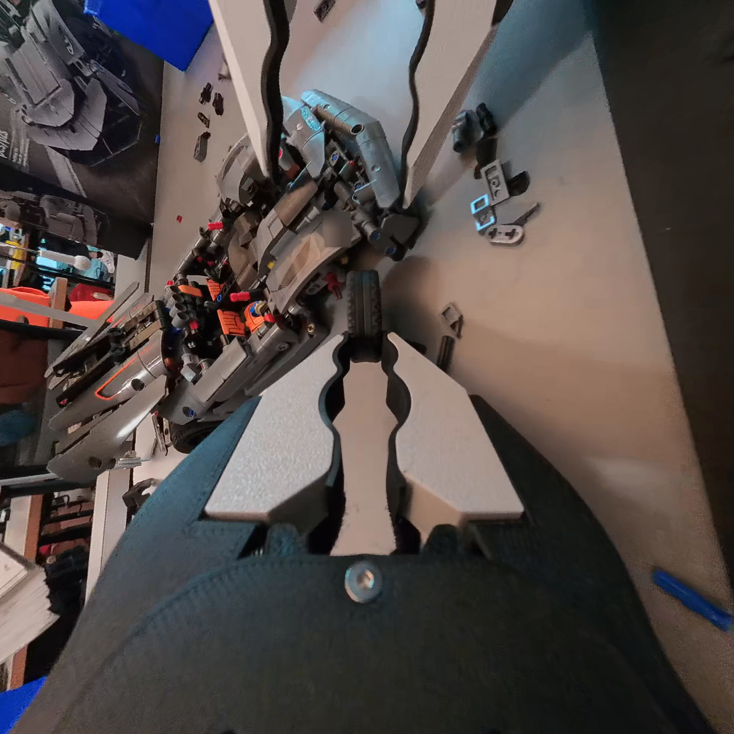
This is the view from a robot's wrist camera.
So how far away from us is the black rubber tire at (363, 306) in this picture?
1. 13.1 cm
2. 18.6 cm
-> 1
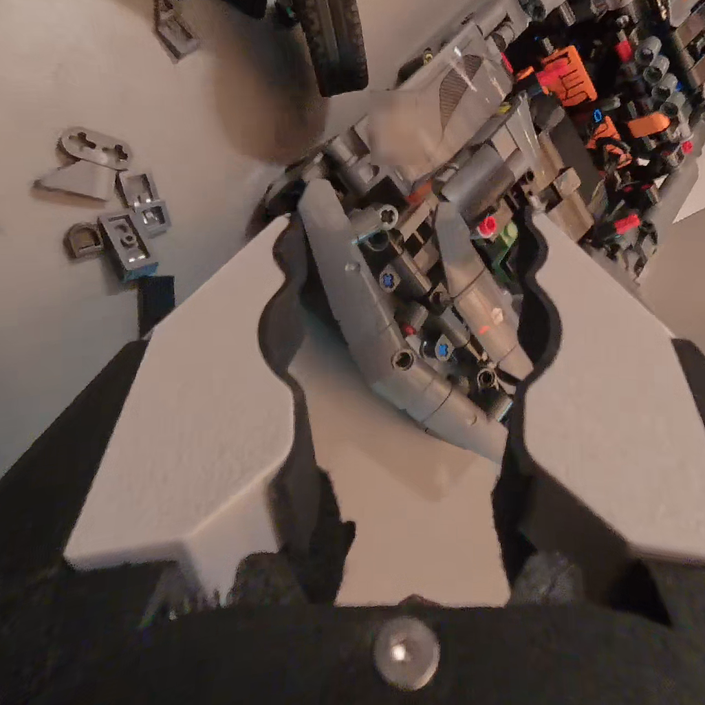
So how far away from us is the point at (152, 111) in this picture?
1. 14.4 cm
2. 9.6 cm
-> 1
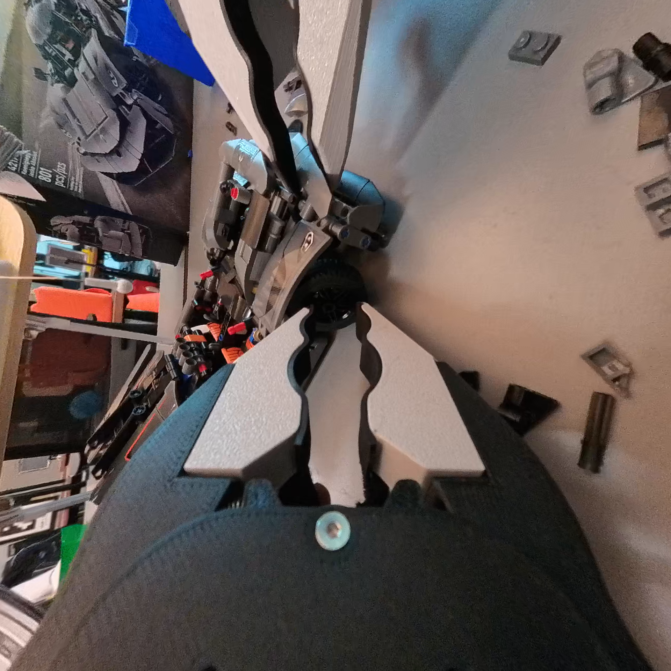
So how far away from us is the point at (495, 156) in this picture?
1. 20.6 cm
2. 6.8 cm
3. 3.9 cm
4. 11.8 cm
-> 4
